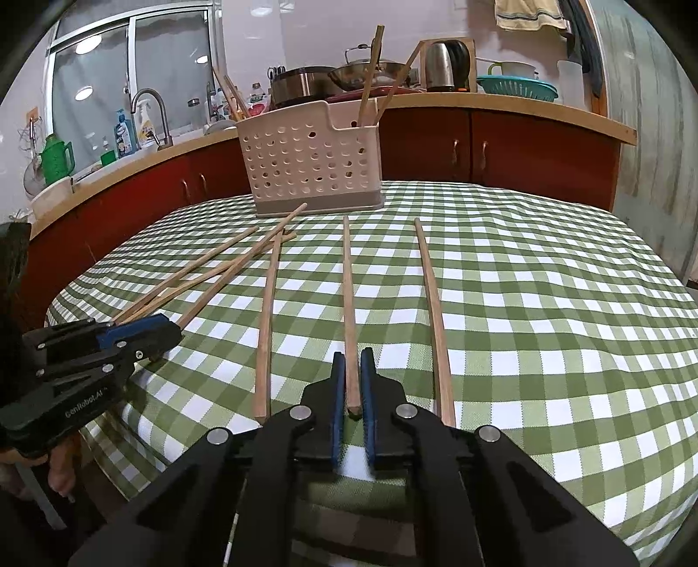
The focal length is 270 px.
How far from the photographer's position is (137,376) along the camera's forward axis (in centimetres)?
13.2

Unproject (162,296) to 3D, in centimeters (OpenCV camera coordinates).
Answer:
(-18.1, 0.1, 21.2)

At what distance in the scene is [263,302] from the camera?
17.9 cm

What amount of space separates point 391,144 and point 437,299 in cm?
65.0

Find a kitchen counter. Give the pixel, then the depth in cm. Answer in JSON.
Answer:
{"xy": [523, 109], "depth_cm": 37.5}

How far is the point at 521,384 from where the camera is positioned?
0.344 ft

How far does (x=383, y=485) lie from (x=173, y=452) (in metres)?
0.10

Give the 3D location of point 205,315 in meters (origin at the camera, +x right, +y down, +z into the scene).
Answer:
(-0.111, 0.015, 0.183)

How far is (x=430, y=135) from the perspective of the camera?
0.57 m

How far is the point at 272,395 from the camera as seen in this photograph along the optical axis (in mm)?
123

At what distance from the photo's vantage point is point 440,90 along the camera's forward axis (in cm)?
62.0

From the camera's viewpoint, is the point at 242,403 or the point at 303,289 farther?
the point at 303,289

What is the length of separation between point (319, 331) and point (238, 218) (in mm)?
314

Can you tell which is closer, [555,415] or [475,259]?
[555,415]

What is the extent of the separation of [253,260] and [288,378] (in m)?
0.15

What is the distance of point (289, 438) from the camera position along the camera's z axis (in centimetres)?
6.4

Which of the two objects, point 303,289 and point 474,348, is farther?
point 303,289

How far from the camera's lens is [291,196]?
0.33 meters
